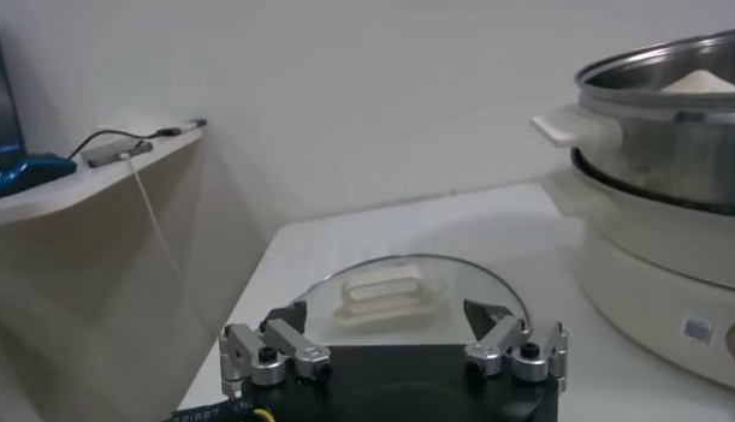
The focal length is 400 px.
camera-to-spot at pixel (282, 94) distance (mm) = 675
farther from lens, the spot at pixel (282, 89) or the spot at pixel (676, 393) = spot at pixel (282, 89)
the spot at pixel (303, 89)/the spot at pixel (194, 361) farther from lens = spot at pixel (194, 361)
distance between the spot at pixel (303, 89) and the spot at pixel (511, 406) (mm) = 620
